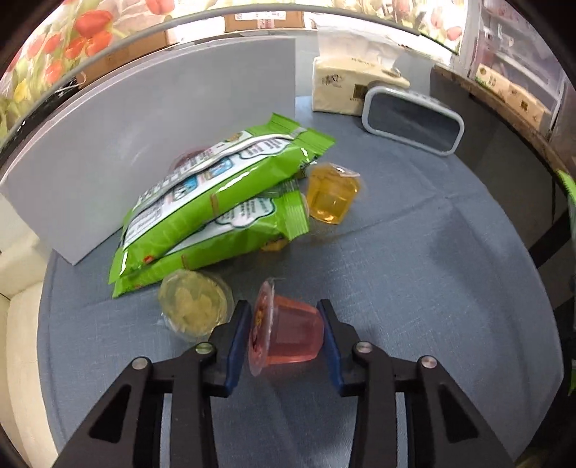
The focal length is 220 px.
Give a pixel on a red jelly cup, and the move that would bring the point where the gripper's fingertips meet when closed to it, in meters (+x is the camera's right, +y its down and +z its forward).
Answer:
(288, 333), offset (0.002, 0.003, -0.037)

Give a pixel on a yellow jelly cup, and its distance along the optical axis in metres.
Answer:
(194, 306), 0.111 metres

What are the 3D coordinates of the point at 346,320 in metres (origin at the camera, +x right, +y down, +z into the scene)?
(0.037, 0.043, 0.126)

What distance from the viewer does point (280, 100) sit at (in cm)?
18.6

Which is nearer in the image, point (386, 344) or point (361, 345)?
point (361, 345)

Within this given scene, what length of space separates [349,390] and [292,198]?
93 mm

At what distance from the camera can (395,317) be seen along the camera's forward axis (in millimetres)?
125

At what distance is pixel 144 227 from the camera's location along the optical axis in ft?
0.35

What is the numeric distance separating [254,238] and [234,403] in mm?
93

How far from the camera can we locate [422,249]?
15.2 cm

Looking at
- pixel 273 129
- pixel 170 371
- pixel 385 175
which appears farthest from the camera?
pixel 385 175

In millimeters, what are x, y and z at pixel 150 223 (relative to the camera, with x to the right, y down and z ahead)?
(-74, -14, 106)

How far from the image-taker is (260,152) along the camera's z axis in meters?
0.11

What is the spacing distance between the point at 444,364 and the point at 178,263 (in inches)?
7.12

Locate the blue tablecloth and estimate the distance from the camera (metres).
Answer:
(414, 288), 0.135 metres

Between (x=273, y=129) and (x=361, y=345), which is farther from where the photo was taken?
(x=273, y=129)

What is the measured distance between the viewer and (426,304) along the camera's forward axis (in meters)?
0.13

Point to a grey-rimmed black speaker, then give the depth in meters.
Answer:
[414, 124], 0.210 meters

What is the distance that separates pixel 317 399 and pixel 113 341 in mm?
142

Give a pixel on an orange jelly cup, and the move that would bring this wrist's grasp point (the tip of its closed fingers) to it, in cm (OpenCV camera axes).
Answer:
(333, 196), offset (3.4, -7.0, 1.4)

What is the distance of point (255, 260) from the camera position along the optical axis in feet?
0.48

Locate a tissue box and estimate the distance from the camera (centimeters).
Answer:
(346, 90), 23.6 centimeters

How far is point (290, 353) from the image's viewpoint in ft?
0.31
